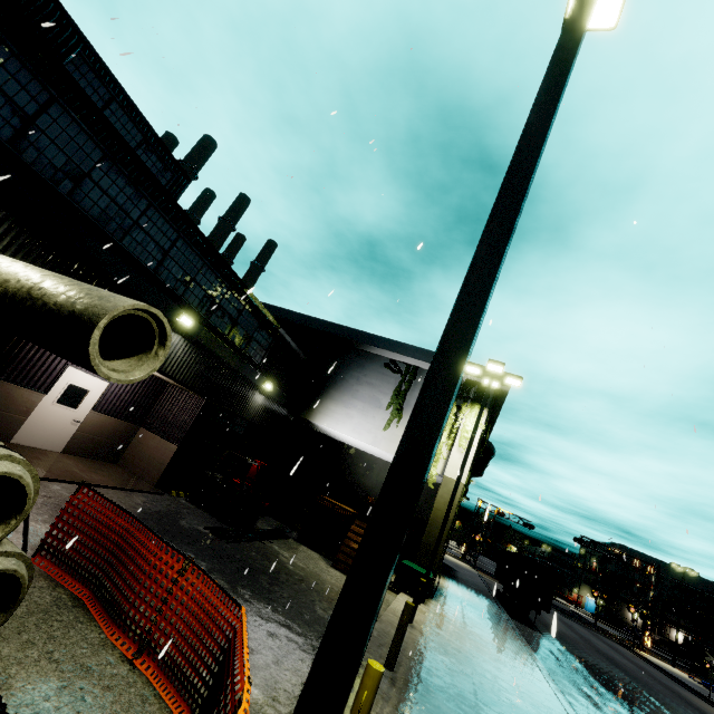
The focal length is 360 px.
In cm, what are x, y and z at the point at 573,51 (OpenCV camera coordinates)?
(177, -249, 291)

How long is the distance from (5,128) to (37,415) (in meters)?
7.51

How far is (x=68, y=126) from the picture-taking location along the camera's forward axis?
7.67 meters

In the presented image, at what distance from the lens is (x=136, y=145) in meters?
11.8

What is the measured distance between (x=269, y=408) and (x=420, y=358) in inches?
322

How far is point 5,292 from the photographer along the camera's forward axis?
4.82 m

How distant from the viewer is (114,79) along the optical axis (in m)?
10.6

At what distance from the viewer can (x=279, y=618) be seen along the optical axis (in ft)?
23.9

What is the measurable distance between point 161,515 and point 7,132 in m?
9.48

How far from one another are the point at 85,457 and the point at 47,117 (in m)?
9.95

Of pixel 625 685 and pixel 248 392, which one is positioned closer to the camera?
pixel 248 392

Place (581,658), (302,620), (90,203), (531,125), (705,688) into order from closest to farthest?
(531,125) < (302,620) < (90,203) < (581,658) < (705,688)

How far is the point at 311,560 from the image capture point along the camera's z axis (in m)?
12.9

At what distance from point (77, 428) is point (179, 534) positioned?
5438 millimetres

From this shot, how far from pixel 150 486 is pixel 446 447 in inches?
502

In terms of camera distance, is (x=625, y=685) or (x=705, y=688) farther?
(x=705, y=688)

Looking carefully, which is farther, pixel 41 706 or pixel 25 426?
pixel 25 426

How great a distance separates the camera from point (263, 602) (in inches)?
302

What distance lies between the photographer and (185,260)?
11172 mm

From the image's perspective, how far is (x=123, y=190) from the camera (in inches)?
354

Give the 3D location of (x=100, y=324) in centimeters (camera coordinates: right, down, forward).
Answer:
(-297, -38, 414)

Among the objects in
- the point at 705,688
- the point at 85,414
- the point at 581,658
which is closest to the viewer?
the point at 85,414

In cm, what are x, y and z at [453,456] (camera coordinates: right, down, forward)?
(458, 474, 1695)
